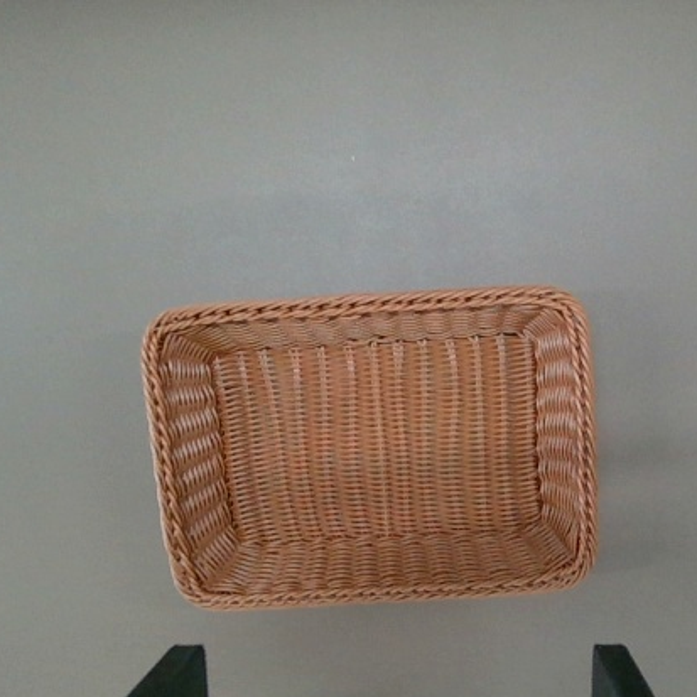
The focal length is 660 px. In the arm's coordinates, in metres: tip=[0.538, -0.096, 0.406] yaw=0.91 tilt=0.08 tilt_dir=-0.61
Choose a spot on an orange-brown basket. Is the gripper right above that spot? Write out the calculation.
Orange-brown basket: pixel (360, 448)
Going straight down, the gripper lands at: (428, 404)
Gap right in the image ≈ -0.059 m
Gap up in the image ≈ -0.036 m
Image right, in the arm's axes = (cos(yaw), sin(yaw)) = (cos(0.91), sin(0.91)) = (0.614, 0.790)
Image up, in the arm's axes = (-sin(yaw), cos(yaw)) = (-0.790, 0.614)
Move = gap right * image right + gap up * image up = -0.059 * (0.614, 0.790) + (-0.036) * (-0.790, 0.614) = (-0.008, -0.069) m
Goal = tip + move = (0.538, -0.096) + (-0.008, -0.069) = (0.530, -0.165) m
Length of the move = sqrt((-0.008)^2 + (-0.069)^2) = 0.069 m
Lined up (within 0.02 m)? 0.069 >= 0.02, so no
